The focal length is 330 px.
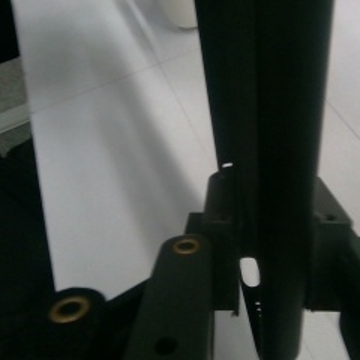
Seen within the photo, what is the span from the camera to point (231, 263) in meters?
0.077

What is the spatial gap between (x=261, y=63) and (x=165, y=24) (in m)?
0.282

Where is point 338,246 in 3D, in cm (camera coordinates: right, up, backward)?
(3.7, -1.6, -7.2)

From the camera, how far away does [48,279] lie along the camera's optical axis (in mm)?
222

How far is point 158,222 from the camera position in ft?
0.654

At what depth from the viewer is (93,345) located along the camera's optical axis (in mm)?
57

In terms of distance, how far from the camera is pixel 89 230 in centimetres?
20.8

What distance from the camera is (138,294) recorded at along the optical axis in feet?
0.232

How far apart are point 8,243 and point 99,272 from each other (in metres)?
0.079

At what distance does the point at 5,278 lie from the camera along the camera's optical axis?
21.8 cm

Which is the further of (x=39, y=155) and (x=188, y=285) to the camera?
(x=39, y=155)

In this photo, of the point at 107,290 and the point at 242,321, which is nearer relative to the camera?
the point at 242,321

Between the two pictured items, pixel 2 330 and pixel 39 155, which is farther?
pixel 39 155

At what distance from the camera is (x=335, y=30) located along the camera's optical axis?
0.815 ft

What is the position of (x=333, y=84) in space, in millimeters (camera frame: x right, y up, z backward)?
(111, 69, -222)

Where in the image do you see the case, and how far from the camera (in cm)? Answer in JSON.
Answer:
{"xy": [267, 150], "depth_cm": 5.2}

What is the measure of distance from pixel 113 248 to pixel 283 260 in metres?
0.148

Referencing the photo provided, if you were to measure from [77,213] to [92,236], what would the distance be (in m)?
0.020
